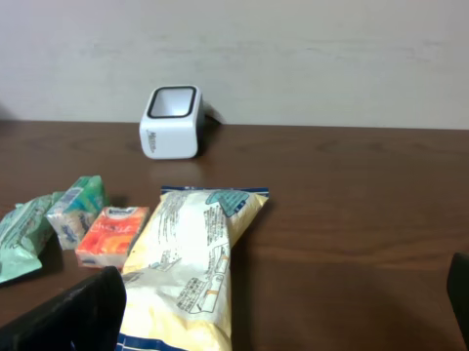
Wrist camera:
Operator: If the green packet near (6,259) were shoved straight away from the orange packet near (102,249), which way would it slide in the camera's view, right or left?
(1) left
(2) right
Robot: 1
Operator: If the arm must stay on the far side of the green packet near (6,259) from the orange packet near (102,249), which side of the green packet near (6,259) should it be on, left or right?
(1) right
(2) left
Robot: 2
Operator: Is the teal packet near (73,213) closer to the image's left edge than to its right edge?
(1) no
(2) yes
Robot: 2
